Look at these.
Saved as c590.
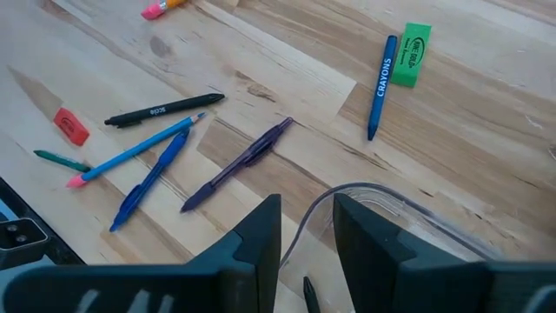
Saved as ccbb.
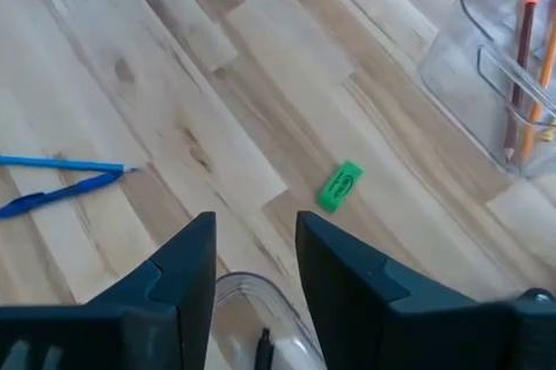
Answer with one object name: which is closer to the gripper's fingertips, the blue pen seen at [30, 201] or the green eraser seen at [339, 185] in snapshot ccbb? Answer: the green eraser
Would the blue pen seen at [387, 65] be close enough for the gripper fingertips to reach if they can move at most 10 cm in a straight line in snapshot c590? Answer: no
